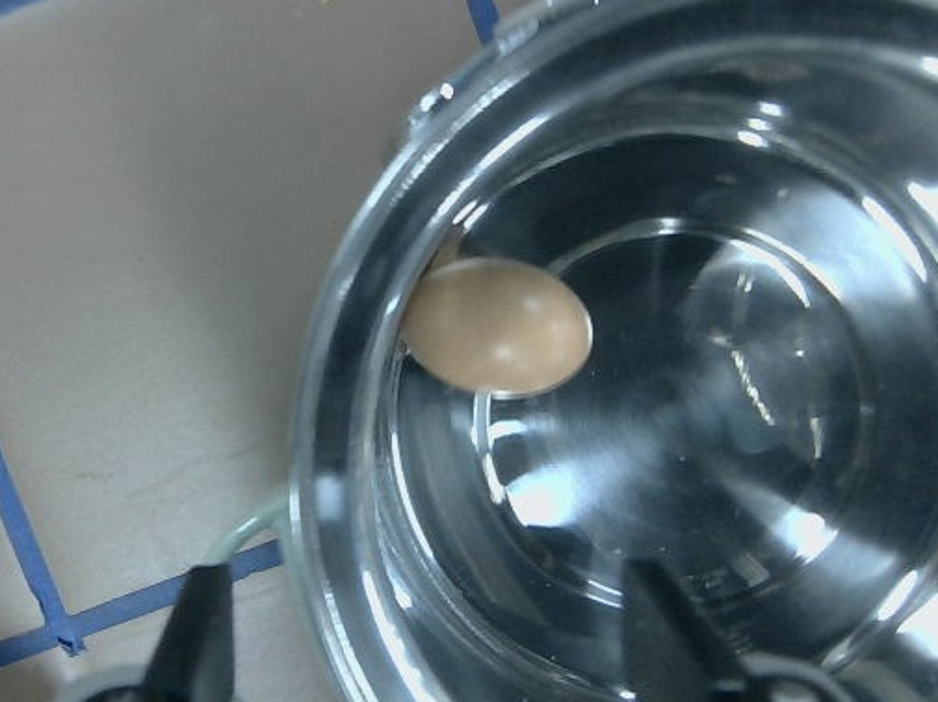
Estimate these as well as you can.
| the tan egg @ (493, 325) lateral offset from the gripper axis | Right by 29 millimeters. |
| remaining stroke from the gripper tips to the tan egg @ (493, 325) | 103 millimeters. |
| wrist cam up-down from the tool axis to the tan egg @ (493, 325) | Up by 38 millimeters. |
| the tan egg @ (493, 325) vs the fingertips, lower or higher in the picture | Higher. |
